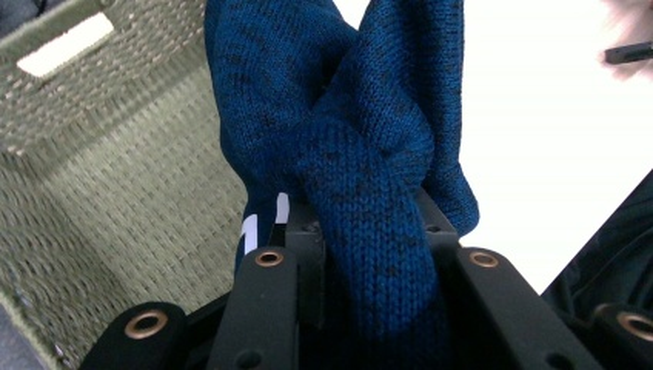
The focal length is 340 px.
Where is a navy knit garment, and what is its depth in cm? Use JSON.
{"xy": [339, 96], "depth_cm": 11.0}
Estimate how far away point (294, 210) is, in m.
0.09
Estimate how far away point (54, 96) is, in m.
0.32
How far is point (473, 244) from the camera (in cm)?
36.3
